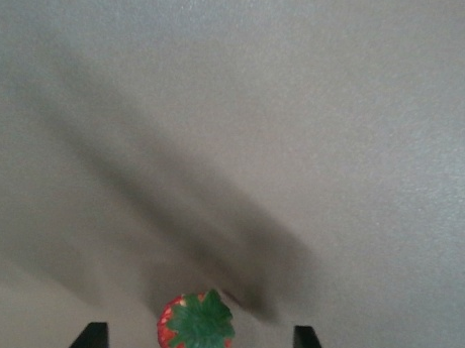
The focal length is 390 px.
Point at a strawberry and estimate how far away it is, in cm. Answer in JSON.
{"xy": [196, 333], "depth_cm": 16.0}
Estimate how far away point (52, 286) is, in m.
0.185
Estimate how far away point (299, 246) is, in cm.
16.3
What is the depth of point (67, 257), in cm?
18.0
